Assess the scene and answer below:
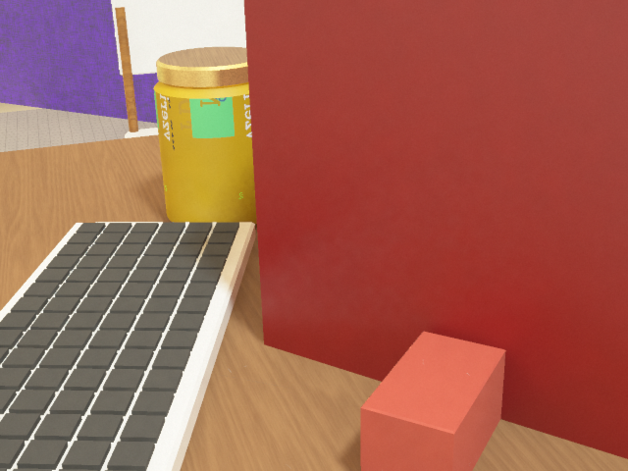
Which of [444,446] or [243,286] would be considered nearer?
[444,446]

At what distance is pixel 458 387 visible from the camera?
35.2 cm

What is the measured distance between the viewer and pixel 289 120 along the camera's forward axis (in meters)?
0.40

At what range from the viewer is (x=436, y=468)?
334 millimetres

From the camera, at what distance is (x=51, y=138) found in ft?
13.49

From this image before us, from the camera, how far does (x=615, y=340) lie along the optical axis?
0.35 metres

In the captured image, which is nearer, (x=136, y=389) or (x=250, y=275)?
(x=136, y=389)

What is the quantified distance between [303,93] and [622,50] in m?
0.14

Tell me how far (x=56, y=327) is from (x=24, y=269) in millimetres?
126

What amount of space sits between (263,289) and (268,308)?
0.43 inches

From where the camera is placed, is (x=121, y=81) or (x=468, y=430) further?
(x=121, y=81)

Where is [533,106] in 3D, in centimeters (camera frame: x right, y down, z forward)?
(8.7, -5.1, 33.3)

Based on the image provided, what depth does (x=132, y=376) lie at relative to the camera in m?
0.41

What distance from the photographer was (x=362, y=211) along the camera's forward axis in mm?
396

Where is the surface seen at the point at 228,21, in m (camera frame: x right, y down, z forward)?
(-0.251, -0.628, 2.462)

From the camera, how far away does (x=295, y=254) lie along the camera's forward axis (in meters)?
0.43

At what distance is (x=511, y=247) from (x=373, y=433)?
0.10 m
